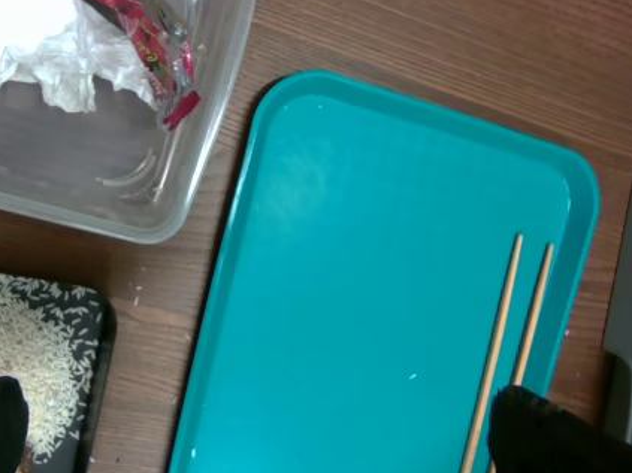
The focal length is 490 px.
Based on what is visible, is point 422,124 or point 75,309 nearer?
point 75,309

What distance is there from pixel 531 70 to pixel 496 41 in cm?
4.0

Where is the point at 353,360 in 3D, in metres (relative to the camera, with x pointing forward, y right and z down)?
(0.388, 0.028, 0.098)

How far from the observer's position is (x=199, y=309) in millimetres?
345

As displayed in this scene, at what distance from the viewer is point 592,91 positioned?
43.9 centimetres

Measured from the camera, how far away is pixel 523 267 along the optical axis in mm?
433

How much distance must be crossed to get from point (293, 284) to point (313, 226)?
0.151 feet

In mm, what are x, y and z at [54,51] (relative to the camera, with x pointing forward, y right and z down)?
(255, -146, -104)

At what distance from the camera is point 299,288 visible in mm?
367

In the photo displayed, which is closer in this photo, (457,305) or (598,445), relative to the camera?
(598,445)

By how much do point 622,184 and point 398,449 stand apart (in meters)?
0.306

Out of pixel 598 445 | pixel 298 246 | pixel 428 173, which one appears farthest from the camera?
pixel 428 173

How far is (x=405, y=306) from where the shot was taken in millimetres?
399

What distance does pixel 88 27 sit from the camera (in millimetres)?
263

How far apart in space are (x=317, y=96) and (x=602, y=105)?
0.261m

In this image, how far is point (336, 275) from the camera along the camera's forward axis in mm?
376

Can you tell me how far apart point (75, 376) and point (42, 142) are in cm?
15.9

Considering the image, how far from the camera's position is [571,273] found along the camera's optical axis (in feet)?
1.425

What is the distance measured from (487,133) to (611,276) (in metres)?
0.191

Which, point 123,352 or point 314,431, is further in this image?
point 314,431

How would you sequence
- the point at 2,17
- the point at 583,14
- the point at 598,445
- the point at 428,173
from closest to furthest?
the point at 598,445 → the point at 2,17 → the point at 428,173 → the point at 583,14

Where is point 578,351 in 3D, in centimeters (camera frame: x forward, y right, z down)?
(46.7, 23.6, 10.4)

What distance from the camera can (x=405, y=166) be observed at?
0.385m
